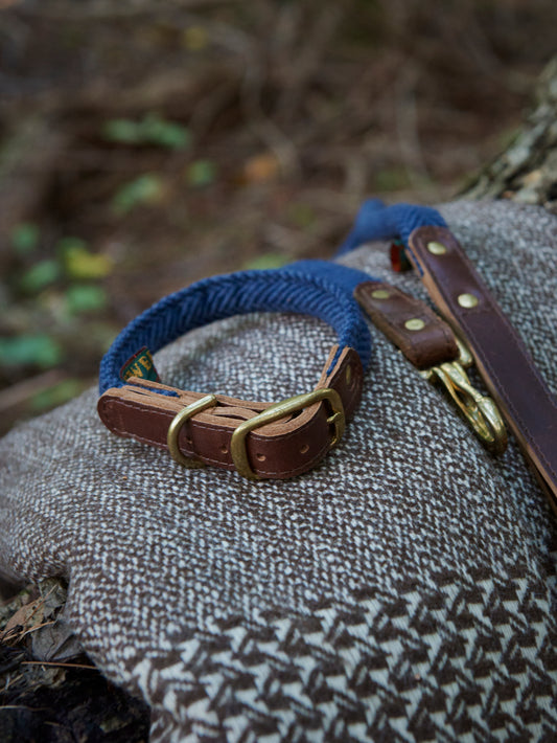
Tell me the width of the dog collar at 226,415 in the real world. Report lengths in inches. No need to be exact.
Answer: roughly 5 inches
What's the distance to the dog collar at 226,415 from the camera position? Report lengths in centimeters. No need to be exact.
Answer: Roughly 39 centimeters.
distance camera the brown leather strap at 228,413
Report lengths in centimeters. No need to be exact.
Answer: It's about 39 centimeters away.
